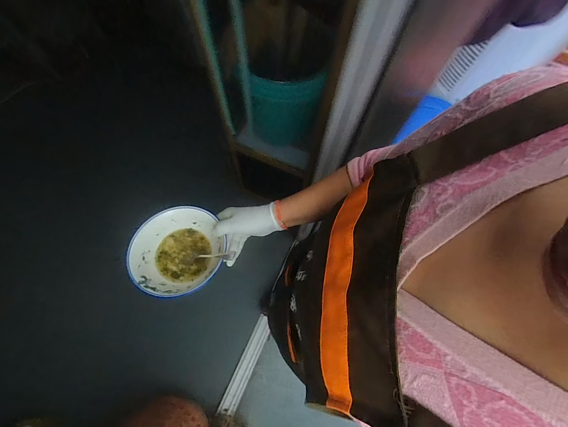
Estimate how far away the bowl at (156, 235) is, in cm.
52.8
